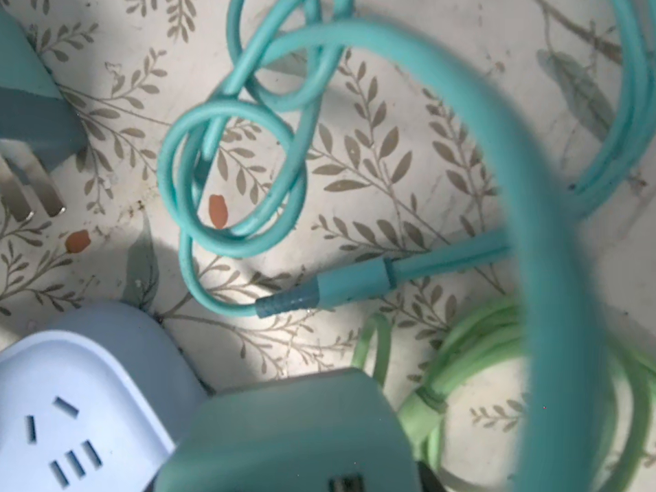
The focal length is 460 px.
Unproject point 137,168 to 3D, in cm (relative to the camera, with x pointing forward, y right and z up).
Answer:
(14.3, -6.1, 2.3)

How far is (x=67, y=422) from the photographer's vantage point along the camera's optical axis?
0.416 ft

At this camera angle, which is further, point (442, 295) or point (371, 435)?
point (442, 295)

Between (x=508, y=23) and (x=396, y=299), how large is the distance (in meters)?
0.078

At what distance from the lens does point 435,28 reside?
0.127 m

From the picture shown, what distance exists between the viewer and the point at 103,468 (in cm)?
12.8

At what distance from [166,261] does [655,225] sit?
142mm

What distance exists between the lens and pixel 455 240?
13.7cm

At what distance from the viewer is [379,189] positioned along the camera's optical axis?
0.448ft

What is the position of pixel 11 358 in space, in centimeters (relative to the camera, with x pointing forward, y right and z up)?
(12.6, -8.9, -2.9)

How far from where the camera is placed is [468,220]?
0.135m

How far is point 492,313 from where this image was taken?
0.130 meters

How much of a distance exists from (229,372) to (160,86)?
8.8 cm

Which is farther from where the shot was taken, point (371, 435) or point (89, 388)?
point (89, 388)

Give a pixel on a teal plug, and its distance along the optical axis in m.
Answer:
(275, 448), 0.071 m

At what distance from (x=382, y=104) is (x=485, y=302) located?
0.203 feet

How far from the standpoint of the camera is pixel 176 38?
0.135m
